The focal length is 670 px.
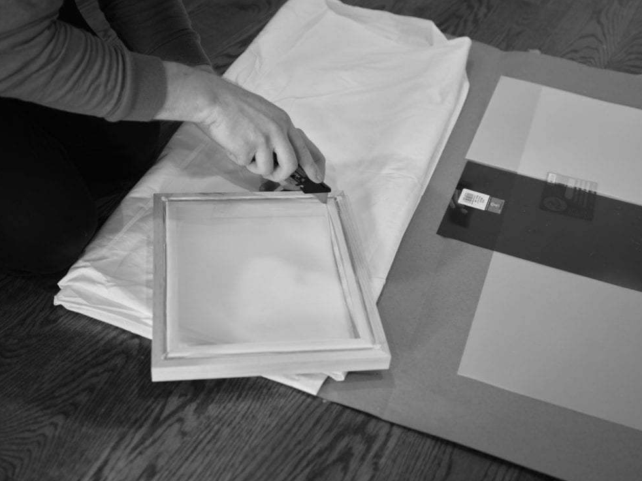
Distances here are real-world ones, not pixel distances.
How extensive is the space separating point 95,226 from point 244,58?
0.57 meters

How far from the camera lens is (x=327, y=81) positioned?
1.47 m

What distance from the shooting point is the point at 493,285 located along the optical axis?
1154 millimetres

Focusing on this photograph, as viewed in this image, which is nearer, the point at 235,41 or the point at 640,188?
the point at 640,188

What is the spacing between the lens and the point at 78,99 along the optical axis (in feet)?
2.85

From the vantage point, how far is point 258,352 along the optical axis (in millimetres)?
907

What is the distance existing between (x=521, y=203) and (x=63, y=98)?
844 mm

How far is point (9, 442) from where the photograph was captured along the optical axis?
0.91m

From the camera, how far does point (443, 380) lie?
3.32ft

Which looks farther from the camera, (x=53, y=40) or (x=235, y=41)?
(x=235, y=41)

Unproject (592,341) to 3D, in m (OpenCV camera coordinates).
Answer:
(0.44, 0.16, 1.08)

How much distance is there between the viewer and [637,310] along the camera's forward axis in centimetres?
114

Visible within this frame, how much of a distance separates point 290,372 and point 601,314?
21.7 inches

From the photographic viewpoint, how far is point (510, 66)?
1.65 metres

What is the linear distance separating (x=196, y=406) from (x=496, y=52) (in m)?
1.20

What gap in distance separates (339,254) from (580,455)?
17.9 inches

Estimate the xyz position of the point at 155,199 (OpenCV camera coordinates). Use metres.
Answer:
(-0.27, -0.07, 1.11)

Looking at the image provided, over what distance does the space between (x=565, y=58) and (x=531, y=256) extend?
30.9 inches

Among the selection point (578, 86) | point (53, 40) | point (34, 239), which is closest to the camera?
point (53, 40)

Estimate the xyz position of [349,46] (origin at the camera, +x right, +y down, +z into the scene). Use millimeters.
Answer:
(68, -457, 1575)

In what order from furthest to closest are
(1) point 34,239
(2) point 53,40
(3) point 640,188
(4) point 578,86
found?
1. (4) point 578,86
2. (3) point 640,188
3. (1) point 34,239
4. (2) point 53,40

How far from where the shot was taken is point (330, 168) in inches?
50.5

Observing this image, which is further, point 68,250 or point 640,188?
point 640,188
